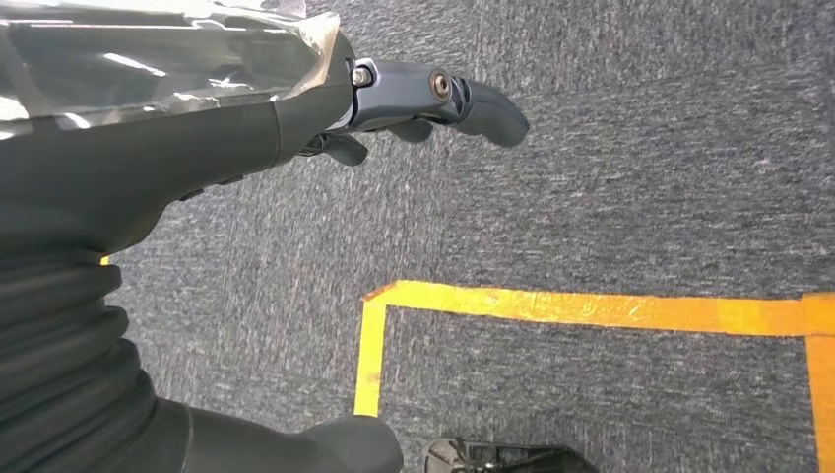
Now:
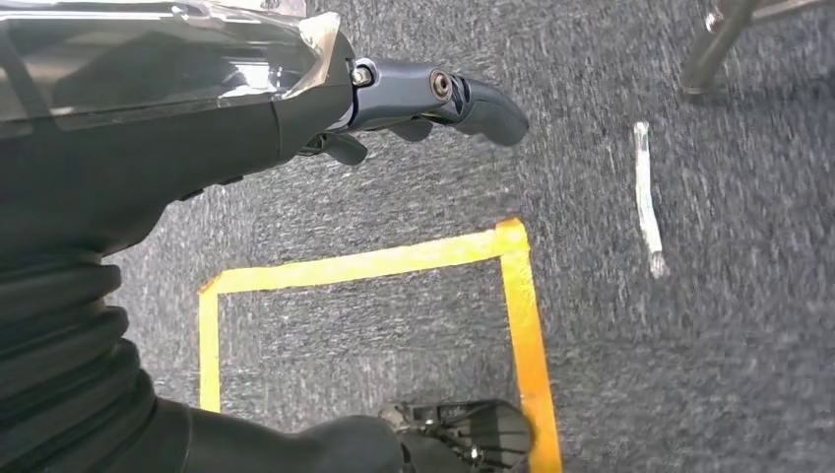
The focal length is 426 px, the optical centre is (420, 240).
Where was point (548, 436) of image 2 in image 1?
out of view
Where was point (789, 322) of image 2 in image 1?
out of view
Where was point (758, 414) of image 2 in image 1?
out of view
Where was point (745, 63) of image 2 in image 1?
out of view
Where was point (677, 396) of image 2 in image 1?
out of view
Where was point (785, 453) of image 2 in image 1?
out of view
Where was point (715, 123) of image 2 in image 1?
out of view
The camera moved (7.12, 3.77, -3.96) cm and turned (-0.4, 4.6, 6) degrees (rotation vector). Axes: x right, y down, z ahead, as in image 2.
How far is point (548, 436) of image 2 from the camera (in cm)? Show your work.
In image 1: out of view, so can't triangulate
Depth: about 50.1 cm
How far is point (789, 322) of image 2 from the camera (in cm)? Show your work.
In image 1: out of view, so can't triangulate
Depth: about 45.5 cm
